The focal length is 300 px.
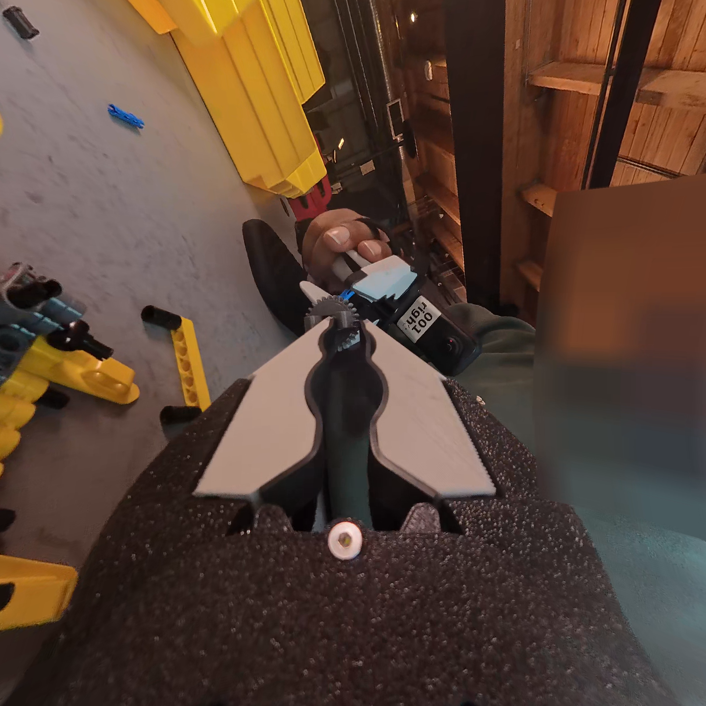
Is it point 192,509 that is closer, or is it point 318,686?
point 318,686

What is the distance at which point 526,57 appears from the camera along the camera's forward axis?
298.0 centimetres

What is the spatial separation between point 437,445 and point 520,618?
35 millimetres

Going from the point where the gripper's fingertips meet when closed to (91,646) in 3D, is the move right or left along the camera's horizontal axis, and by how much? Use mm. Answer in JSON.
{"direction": "left", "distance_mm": 37}

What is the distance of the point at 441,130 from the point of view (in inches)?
189.73

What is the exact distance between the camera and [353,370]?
1.268ft

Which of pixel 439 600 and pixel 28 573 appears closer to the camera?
pixel 439 600

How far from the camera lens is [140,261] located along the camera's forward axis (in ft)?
0.487

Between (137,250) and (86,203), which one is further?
(137,250)

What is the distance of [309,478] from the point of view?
7.0 cm

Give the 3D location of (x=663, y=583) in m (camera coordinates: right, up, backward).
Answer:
(0.213, -0.158, -0.203)

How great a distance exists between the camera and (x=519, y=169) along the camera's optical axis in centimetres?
369.4

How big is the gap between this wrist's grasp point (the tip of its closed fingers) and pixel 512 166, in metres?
4.617

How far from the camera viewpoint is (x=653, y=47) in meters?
2.219

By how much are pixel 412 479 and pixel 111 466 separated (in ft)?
0.329

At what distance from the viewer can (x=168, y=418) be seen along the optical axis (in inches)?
4.83

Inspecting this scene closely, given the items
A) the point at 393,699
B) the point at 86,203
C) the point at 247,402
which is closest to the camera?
the point at 393,699

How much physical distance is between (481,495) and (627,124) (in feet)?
13.240

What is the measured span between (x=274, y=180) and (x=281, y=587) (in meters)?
0.417

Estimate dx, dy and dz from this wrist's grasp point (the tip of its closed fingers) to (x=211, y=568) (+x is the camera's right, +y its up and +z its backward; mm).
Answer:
(-23, -50, 104)

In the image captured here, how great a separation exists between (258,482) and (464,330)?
247 millimetres

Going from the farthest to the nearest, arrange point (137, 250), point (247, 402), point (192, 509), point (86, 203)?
point (137, 250) → point (86, 203) → point (247, 402) → point (192, 509)

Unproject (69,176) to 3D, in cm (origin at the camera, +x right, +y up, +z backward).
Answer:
(-12.1, 7.5, -12.6)

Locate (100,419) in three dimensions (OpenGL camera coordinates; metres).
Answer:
(-0.087, -0.023, -0.101)

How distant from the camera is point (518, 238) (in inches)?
168.12

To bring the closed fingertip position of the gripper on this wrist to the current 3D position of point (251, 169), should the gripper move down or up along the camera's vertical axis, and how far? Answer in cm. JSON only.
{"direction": "up", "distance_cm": 21.1}

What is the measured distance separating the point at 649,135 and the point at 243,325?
386.5cm
